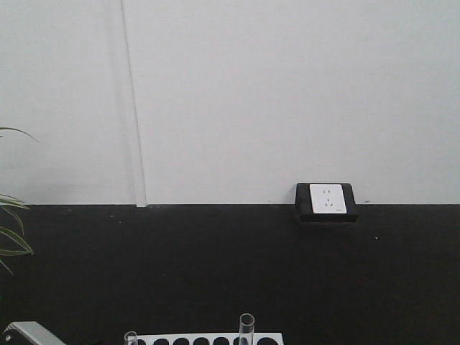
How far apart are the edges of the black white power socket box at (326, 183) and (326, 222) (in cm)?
10.6
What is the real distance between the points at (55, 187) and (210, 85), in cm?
52.6
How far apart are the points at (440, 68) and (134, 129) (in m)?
0.756
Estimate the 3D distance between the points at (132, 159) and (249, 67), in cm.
38.7
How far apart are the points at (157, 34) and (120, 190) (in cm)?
43.3
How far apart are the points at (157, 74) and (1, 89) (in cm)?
38.4
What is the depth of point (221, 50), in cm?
83.3
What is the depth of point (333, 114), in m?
0.896
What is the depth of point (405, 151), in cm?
94.0
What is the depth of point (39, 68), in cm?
85.1
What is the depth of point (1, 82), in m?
0.859
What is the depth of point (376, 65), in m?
0.851
